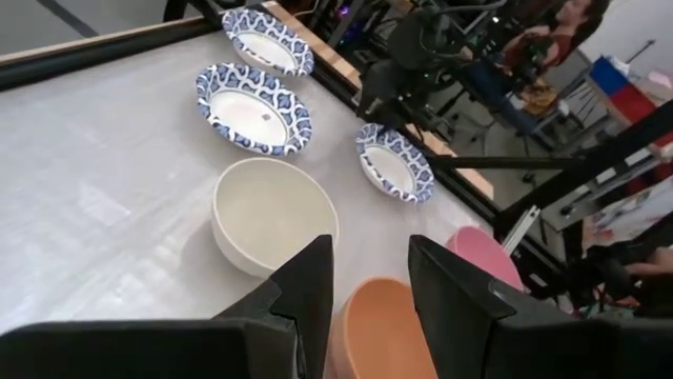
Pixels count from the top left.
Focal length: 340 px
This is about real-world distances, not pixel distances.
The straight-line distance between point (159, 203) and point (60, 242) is 0.102 metres.
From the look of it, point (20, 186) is 0.338 metres from the camera.
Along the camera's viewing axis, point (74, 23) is 1.341 metres out.
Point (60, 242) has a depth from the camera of 0.329 metres.
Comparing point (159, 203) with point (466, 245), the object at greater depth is point (466, 245).
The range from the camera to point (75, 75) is 0.444 metres.
